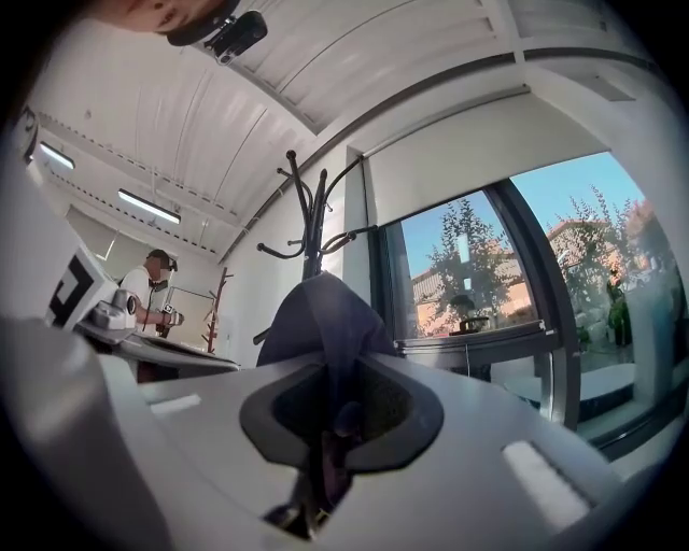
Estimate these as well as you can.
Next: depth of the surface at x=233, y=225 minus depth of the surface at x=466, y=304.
Roughly 1.60m farther from the camera.
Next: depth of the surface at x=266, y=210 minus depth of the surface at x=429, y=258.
Roughly 1.23m farther from the camera.
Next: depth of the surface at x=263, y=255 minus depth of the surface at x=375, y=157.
Roughly 0.30m farther from the camera.
